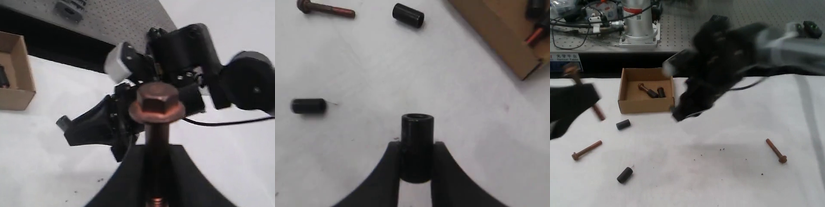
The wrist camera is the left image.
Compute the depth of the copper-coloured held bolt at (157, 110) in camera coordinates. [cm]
9.7 centimetres
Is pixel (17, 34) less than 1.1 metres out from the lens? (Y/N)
Y
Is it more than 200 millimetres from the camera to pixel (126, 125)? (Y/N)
Y
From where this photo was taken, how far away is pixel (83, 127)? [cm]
31.2 centimetres
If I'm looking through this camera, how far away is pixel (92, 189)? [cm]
47.6 centimetres
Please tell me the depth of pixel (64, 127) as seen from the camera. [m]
0.326 metres
